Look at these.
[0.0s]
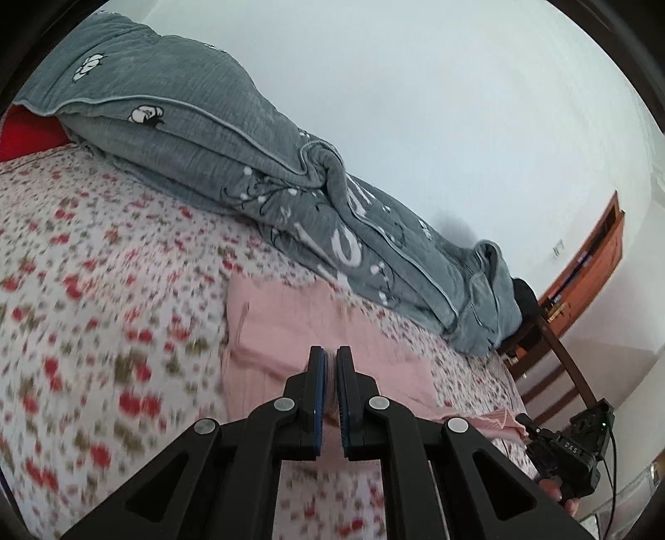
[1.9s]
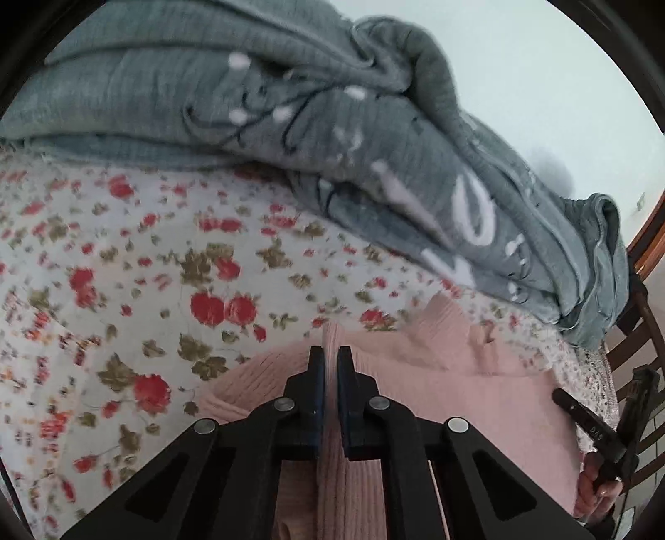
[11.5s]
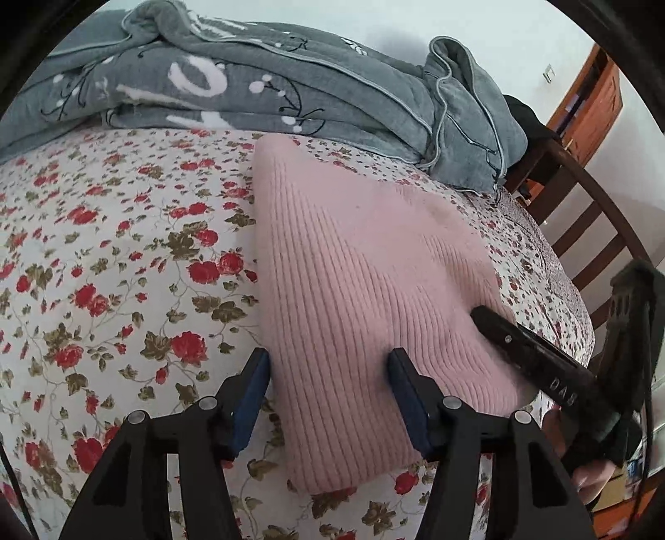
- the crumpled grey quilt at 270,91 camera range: 11.6 inches
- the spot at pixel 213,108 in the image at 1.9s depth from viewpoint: 5.8 inches
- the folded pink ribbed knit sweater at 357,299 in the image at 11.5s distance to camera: 5.1 inches
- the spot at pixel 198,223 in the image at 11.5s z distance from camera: 7.6 inches
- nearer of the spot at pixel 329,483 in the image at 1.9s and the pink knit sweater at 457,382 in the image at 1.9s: The spot at pixel 329,483 in the image at 1.9s
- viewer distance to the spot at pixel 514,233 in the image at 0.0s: 39.4 inches
